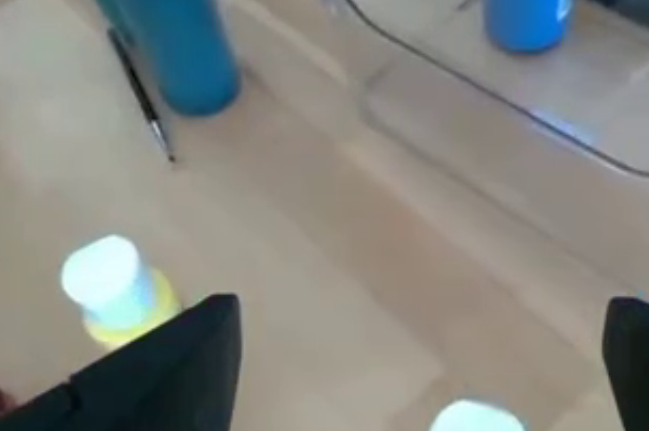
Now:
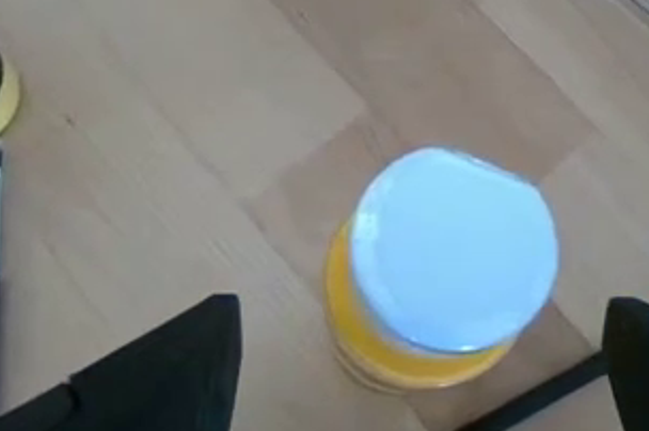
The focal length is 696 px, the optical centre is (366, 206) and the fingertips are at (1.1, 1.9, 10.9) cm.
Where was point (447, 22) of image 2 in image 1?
[496, 308]
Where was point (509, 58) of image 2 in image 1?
[540, 330]
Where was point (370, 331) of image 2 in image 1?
out of view
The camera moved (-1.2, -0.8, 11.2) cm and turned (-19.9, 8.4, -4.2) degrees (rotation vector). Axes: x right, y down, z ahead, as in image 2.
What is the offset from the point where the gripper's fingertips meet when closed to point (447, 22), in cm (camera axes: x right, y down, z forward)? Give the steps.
In image 1: (496, 308)
Lens distortion: small
With the camera's turn undone = (496, 308) rotated by (19.9, -8.4, 4.2) degrees = (393, 69)
Shift in x = 393 - 447 = -54 px
Pixels from centre = 393 - 366 = 27 px
Depth = (focal length * move right - pixels from centre * move ahead) / shift = (696 * (-1.2) - 27 * 11.2) / (-54) = (-835.2 - 302.4) / (-54) = -1137.6 / (-54) = 21.1 cm
Right of the camera = (x - centre x) * depth / focal length = (447 - 366) * 21.1 / 696 = 2.5 cm
Down from the camera = (y - centre y) * depth / focal length = (22 - 206) * 21.1 / 696 = -5.6 cm
From the fingertips = (right, down, depth) - fingertips = (2.5, -5.6, 21.1) - (1.1, 1.9, 10.9) = (1.4, -7.5, 10.2) cm
Would closing now pinch that exact spot? no
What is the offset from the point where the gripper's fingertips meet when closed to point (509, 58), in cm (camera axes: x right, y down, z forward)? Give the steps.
In image 1: (540, 330)
Lens distortion: small
With the camera's turn undone = (540, 330) rotated by (19.9, -8.4, 4.2) degrees = (433, 94)
Shift in x = 433 - 509 = -76 px
Pixels from centre = 433 - 366 = 67 px
Depth = (focal length * move right - pixels from centre * move ahead) / shift = (696 * (-1.2) - 67 * 11.2) / (-76) = (-835.2 - 750.4) / (-76) = -1585.6 / (-76) = 20.9 cm
Right of the camera = (x - centre x) * depth / focal length = (509 - 366) * 20.9 / 696 = 4.3 cm
Down from the camera = (y - centre y) * depth / focal length = (58 - 206) * 20.9 / 696 = -4.4 cm
From the fingertips = (right, down, depth) - fingertips = (4.3, -4.4, 20.9) - (1.1, 1.9, 10.9) = (3.2, -6.3, 10.0) cm
Would closing now pinch that exact spot? no
